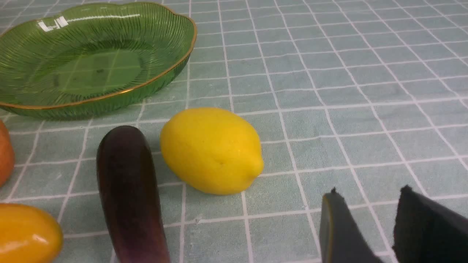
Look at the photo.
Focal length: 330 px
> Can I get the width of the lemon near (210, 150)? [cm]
8.0 cm
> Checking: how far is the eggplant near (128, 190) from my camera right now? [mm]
218 mm
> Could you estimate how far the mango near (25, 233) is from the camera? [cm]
20.4 cm
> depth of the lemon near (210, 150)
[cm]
23.5 cm
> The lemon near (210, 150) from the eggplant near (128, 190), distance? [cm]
6.1 cm
